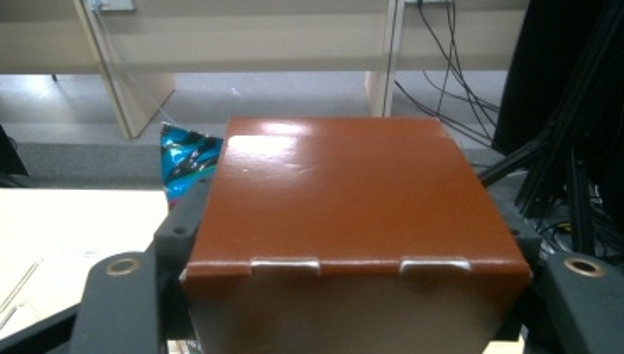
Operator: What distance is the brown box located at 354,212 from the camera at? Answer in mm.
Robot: about 73 millimetres
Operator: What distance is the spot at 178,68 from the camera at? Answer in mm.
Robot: about 1480 millimetres
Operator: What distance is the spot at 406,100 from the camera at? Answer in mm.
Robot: about 1923 millimetres
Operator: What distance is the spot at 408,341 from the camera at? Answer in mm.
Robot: about 77 millimetres
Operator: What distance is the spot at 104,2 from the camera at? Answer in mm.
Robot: about 1298 millimetres
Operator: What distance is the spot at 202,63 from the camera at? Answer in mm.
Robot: about 1465 millimetres
